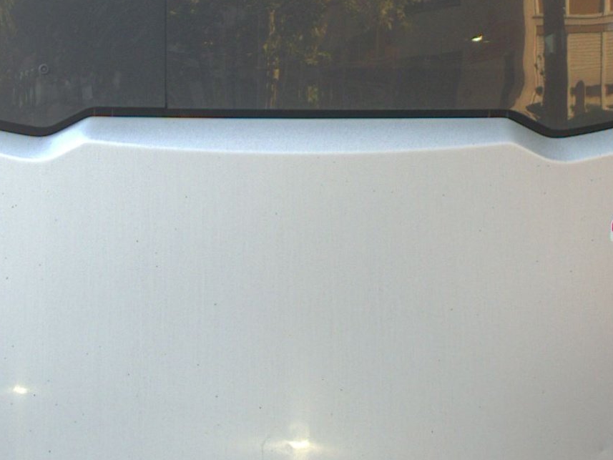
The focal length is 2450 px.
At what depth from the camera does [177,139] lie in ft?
20.6

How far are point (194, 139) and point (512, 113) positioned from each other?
2.68ft

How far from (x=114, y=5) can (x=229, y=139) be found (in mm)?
457

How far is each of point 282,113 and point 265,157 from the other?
4.7 inches

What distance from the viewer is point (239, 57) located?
627 centimetres

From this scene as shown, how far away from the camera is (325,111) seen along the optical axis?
6.28 m

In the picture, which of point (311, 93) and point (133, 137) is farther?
point (133, 137)

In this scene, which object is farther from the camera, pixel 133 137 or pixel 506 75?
pixel 133 137

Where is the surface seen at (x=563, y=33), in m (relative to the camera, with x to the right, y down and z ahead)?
(0.66, -0.50, 6.36)

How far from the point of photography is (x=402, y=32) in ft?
20.7

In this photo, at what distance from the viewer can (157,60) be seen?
6.28 m

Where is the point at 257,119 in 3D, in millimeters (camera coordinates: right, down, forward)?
(-127, -282, 6318)

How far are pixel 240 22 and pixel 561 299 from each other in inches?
42.5

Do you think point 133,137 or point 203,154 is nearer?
point 203,154

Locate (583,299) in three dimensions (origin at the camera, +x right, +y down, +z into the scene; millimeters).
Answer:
(710, 178, 6354)

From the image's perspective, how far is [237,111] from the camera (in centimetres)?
628

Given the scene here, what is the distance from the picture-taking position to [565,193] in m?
6.34

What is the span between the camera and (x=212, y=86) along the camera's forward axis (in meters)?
6.27

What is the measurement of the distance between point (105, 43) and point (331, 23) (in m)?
0.59

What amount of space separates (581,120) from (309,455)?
1.10 metres

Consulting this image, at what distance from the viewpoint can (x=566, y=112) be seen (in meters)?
6.30
